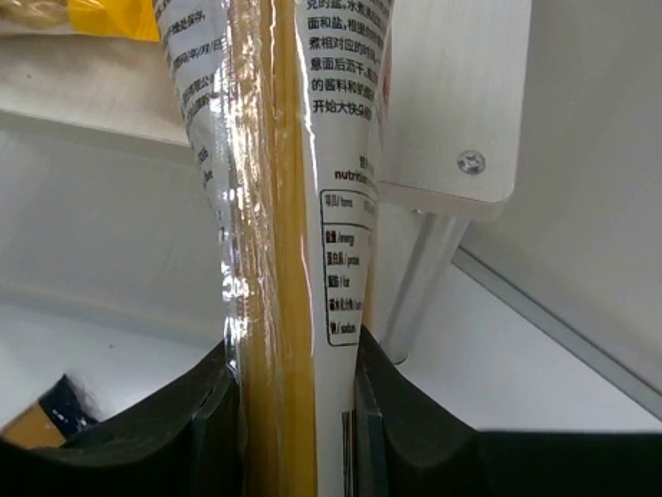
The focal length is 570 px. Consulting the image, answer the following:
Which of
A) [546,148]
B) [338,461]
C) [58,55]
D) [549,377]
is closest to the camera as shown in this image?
[338,461]

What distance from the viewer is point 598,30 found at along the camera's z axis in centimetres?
35.3

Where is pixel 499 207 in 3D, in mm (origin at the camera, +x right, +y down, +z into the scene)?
(70, -17, 237)

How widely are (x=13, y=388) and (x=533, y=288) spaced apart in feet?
1.756

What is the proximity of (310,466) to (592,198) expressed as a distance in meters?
0.428

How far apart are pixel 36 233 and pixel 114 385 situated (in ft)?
0.545

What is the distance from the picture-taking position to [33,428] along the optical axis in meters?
0.497

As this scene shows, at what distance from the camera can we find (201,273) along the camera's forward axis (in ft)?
1.733

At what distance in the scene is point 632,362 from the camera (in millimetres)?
562

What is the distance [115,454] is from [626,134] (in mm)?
417

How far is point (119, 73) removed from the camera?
261 mm

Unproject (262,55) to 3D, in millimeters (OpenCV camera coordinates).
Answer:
(-13, -37, 109)

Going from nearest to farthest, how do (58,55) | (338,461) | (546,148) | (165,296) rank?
1. (338,461)
2. (58,55)
3. (546,148)
4. (165,296)

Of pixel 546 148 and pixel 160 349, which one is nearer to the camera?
pixel 546 148

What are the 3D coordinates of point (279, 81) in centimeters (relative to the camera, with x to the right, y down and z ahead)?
(-1.0, -3.2, 10.8)

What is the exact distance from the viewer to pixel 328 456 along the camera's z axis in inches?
3.88

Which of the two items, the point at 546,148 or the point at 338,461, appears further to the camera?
the point at 546,148

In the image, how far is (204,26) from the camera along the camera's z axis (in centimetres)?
11.3

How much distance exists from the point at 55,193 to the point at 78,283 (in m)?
0.107

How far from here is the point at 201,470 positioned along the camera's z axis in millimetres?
74

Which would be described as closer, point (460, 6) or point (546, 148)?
point (460, 6)

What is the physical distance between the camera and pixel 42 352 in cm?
55.7

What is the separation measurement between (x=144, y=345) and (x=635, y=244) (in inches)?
18.14
